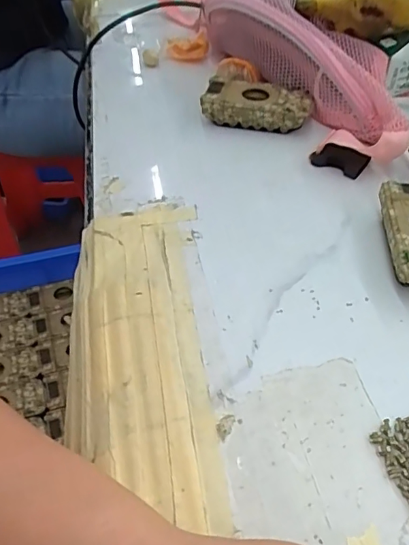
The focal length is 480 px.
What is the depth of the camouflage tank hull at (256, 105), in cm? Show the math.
Opposite edges: (200, 99), (312, 112)
True size ≈ 10.4 cm
Size in pixels = √((312 - 200)² + (112 - 99)²) = 113 px
Depth = focal length × true size / size in pixels = 480 × 10.4 / 113 = 44.2 cm
